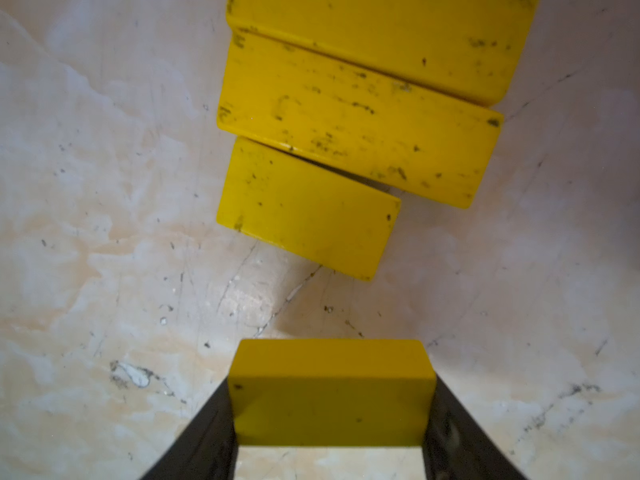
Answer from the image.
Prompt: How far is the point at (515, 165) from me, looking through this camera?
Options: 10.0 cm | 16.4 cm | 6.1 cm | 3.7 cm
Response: 10.0 cm

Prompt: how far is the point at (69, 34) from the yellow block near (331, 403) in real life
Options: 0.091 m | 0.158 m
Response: 0.158 m

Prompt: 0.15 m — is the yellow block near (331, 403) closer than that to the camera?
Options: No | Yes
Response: Yes

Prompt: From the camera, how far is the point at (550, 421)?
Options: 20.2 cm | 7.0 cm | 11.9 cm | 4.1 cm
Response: 11.9 cm

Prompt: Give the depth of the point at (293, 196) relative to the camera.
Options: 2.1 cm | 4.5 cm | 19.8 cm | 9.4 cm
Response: 9.4 cm

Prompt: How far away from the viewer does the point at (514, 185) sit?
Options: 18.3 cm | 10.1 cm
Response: 10.1 cm

